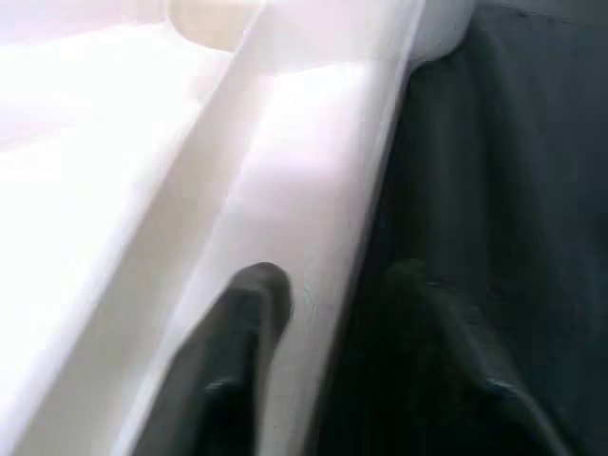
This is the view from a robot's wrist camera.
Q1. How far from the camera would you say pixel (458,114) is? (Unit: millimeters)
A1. Approximately 164 mm

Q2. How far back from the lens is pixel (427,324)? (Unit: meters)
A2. Approximately 0.072 m

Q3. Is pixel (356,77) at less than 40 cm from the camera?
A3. Yes

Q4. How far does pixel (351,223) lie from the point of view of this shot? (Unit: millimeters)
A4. Approximately 128 mm

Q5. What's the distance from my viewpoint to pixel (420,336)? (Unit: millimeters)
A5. Approximately 74 mm

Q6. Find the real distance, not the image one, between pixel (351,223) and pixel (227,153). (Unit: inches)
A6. Approximately 2.2 in

